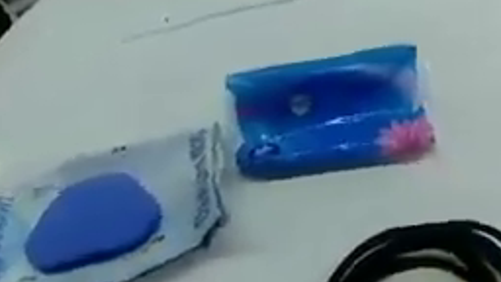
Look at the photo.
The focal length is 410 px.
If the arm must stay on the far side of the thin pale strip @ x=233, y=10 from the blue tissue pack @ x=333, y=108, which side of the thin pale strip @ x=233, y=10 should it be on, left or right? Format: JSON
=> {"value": "left"}
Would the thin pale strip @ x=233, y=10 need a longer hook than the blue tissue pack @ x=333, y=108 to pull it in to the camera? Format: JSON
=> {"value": "yes"}
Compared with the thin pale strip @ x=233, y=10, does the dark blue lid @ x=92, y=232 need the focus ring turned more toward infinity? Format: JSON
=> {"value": "no"}
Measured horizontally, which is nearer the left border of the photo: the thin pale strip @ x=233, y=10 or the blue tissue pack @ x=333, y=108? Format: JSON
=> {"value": "the thin pale strip"}
